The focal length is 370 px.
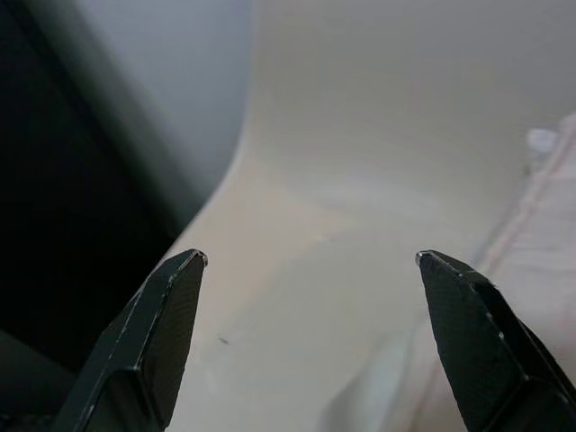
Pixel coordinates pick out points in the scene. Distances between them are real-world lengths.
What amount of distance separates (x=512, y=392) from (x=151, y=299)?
7.5 centimetres

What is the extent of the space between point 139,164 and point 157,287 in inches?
37.88

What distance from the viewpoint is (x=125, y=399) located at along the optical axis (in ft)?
0.224

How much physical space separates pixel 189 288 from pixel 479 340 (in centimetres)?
7.0

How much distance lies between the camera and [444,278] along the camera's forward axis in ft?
0.323

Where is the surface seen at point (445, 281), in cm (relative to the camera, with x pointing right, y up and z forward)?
(4.1, -1.8, 9.7)

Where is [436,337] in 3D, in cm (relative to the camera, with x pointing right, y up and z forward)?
(4.0, -3.4, 10.2)

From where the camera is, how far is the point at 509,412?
71 millimetres

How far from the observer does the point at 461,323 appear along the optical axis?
8.6 cm

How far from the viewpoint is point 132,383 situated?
6.7cm

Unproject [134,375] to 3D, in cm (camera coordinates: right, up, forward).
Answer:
(-2.9, -3.0, 6.7)

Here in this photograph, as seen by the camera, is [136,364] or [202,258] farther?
[202,258]

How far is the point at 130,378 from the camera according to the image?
0.067 meters

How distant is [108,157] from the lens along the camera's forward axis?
916 millimetres

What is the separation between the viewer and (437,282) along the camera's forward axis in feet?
0.335

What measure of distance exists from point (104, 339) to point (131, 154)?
0.965m

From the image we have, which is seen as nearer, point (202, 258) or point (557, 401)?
point (557, 401)

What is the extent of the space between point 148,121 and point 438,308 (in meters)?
0.887

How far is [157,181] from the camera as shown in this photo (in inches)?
39.03

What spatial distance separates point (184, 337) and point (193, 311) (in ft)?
0.039
